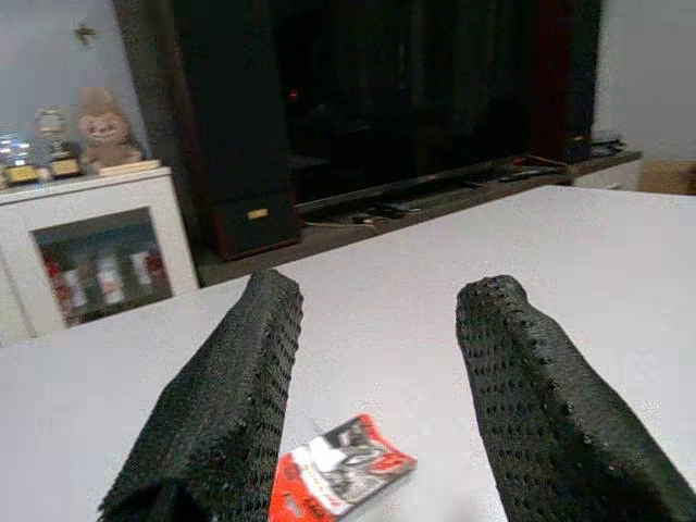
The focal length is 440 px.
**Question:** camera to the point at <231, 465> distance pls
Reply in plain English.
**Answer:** Roughly 5.9 cm from the viewpoint.

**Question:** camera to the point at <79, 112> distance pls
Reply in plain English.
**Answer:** Roughly 116.4 cm from the viewpoint.

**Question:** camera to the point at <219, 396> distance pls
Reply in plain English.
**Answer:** Roughly 6.2 cm from the viewpoint.

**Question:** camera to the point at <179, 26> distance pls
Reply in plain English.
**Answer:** Roughly 95.8 cm from the viewpoint.

